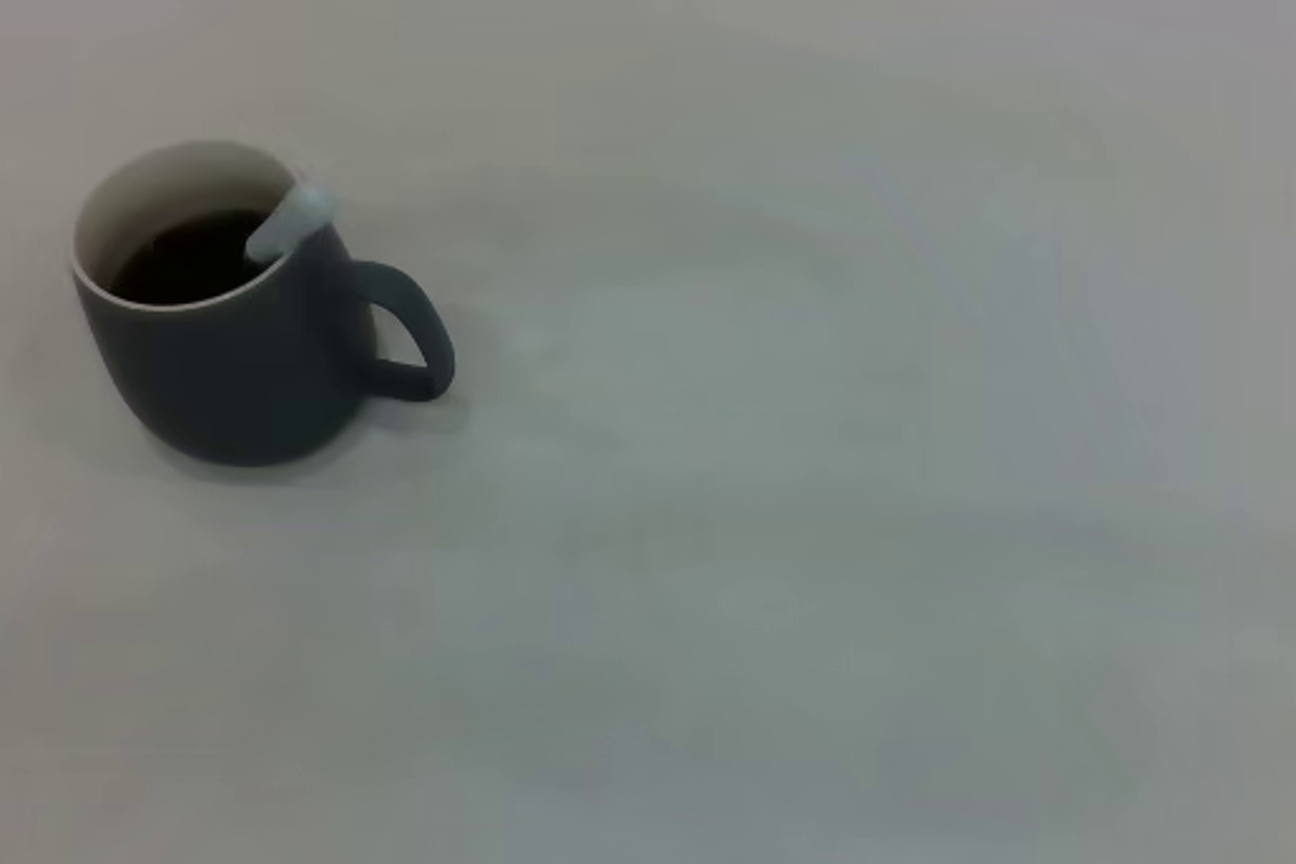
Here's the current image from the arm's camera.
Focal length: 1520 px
[INFO] gripper opening for the cup: 3.7 inches
